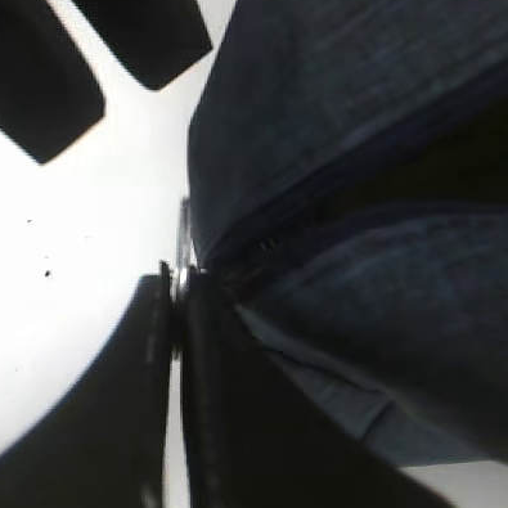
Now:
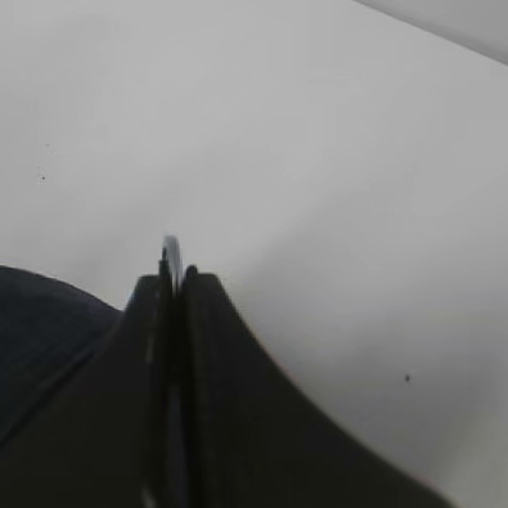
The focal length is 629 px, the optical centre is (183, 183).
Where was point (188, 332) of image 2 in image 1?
on the gripper
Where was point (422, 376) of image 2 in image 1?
out of view
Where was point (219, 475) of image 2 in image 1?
on the gripper
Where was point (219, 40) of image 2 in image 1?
out of view
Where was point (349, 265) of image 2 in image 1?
out of view
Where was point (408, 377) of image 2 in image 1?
out of view
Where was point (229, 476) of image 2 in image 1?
on the gripper
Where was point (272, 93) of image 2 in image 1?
out of view
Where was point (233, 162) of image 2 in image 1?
out of view
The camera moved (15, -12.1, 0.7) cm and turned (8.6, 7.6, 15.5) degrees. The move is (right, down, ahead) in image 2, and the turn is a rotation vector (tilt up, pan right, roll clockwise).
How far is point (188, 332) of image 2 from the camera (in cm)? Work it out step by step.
Match in image 1: it moves with the camera, so can't triangulate
Depth by eye ≈ 9.8 cm
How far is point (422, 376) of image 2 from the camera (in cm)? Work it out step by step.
Match in image 1: out of view, so can't triangulate
Depth by eye ≈ 28.8 cm
